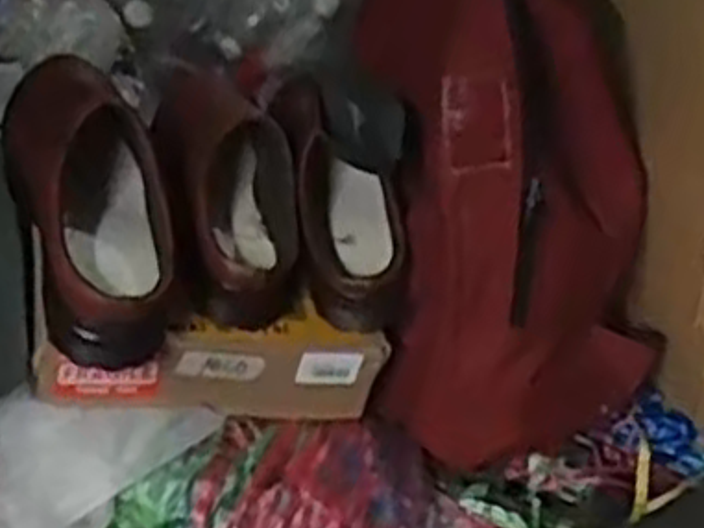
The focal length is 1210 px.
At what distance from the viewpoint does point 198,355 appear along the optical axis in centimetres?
87.6

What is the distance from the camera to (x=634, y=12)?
1.110 metres

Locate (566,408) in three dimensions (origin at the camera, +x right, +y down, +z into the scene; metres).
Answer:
(0.177, 0.120, 0.999)

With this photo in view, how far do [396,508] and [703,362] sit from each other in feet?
0.880

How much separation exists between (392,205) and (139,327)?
0.232 meters

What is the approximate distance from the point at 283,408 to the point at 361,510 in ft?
0.321

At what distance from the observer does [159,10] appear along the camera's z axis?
1274 mm

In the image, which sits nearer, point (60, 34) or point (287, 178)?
point (287, 178)

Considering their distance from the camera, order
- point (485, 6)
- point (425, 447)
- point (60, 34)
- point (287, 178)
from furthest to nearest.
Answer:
point (60, 34) → point (425, 447) → point (287, 178) → point (485, 6)

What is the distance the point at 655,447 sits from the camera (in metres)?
0.997

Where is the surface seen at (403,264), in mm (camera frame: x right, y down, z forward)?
(40, 1, 937)

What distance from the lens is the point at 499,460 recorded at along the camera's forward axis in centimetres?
100.0

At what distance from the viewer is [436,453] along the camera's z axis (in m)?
1.039

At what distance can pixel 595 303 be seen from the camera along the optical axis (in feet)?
3.197

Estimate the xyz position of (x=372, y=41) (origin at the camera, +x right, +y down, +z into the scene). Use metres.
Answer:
(0.016, -0.178, 0.971)

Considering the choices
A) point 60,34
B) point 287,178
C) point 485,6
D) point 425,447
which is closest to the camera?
point 485,6

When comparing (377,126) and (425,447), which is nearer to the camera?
(377,126)

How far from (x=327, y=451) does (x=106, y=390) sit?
0.178 m

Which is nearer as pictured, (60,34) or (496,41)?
(496,41)

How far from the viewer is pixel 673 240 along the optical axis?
0.969 m

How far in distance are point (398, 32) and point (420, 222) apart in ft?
0.483

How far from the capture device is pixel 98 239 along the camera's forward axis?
0.857m

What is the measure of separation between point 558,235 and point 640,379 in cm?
16.5
